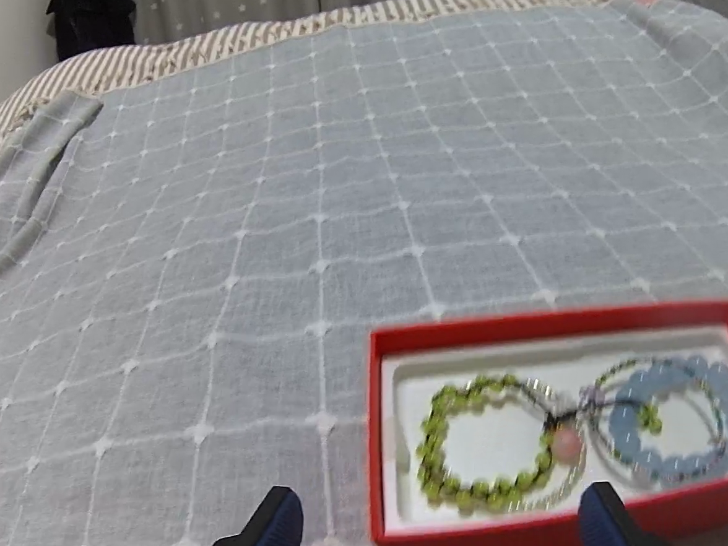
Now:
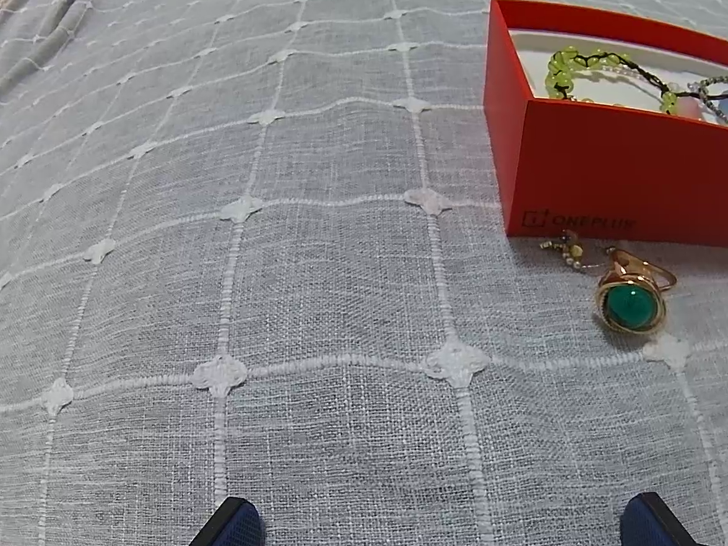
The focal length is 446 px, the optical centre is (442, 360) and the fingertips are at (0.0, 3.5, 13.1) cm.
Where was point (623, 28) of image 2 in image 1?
[512, 330]
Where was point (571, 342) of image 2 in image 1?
out of view
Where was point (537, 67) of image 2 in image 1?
[418, 412]
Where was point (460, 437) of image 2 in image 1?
out of view
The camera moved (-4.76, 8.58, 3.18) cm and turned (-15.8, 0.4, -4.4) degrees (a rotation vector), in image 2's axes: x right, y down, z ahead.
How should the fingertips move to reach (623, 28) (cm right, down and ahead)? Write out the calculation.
Same point in image 1: (512, 330)
Lens distortion: too large to triangulate
Estimated depth ≈ 14.4 cm
Right of the camera ≈ 8.0 cm
Down from the camera ≈ -14.6 cm
Offset = (right, down, depth) - fingertips = (8.0, -14.6, 14.4) - (0.0, 3.5, 13.1) = (8.0, -18.1, 1.3) cm
Is that point where the fingertips would close? no
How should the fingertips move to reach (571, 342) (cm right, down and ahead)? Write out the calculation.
Same point in image 1: out of view, so can't triangulate
Estimated depth ≈ 13.2 cm
Right of the camera = (x - centre x) * depth / focal length = (571 - 442) * 13.2 / 446 = 3.8 cm
Down from the camera = (y - centre y) * depth / focal length = (342 - 360) * 13.2 / 446 = -0.5 cm
Offset = (right, down, depth) - fingertips = (3.8, -0.5, 13.2) - (0.0, 3.5, 13.1) = (3.8, -4.0, 0.1) cm
Is that point where the fingertips would close? no
